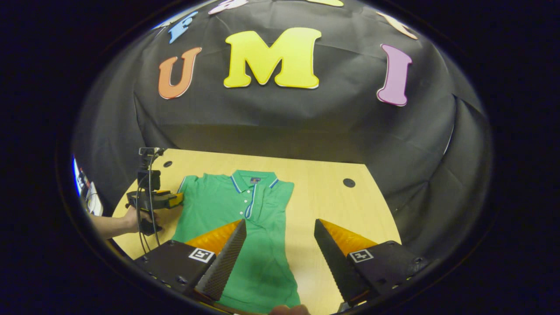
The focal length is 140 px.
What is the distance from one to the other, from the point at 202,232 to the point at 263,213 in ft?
0.64

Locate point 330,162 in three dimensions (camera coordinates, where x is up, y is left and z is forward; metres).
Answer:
(-0.005, -0.234, 0.635)

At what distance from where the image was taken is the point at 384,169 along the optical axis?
55.5cm

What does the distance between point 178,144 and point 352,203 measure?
89.4 centimetres

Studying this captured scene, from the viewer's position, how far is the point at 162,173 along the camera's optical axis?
46.9cm

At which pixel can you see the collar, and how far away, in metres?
(253, 180), 0.510 metres

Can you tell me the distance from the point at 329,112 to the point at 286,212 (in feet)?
1.33

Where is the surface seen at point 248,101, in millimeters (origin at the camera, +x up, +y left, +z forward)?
(249, 119, 463)

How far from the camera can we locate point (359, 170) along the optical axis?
589 millimetres

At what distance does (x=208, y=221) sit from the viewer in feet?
1.07

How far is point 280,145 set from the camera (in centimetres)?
58.5

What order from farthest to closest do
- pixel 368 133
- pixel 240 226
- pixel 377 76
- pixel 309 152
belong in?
pixel 309 152, pixel 368 133, pixel 377 76, pixel 240 226

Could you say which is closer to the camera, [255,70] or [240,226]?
[240,226]

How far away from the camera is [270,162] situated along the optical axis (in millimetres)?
616

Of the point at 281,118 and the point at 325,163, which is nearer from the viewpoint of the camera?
the point at 281,118

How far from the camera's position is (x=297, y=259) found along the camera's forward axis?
26.2cm

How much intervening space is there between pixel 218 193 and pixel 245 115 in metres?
0.34

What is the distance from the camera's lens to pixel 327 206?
41.8 cm
